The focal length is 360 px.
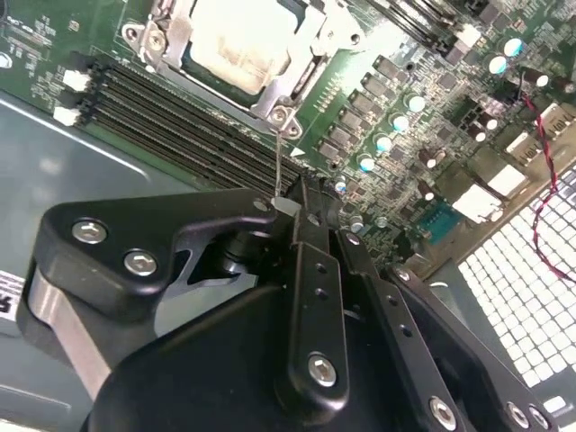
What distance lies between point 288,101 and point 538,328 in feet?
0.515

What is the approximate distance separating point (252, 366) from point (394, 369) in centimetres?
2.9

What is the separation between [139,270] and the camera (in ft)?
0.223

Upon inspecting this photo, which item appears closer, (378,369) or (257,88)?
(378,369)

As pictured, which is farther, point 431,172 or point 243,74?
point 431,172

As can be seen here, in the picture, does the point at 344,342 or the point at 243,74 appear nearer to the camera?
the point at 344,342

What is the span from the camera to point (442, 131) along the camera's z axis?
7.84 inches

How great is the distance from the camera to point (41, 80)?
0.185m

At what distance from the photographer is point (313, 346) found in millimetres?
66

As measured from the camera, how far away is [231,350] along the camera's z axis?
6.6 cm

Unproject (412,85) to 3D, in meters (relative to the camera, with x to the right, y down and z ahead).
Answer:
(0.066, -0.067, 0.186)

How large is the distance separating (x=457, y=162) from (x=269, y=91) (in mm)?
117

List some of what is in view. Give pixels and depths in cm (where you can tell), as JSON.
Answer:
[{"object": "grey cpu cover", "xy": [293, 67], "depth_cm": 17.6}, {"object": "thin wire locking lever", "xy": [278, 166]}]

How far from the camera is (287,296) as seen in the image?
8.1cm

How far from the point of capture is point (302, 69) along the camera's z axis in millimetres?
177

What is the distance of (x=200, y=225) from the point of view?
90 millimetres

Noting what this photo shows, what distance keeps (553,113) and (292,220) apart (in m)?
0.155

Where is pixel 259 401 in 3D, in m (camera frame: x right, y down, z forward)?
(-0.004, 0.031, 0.059)
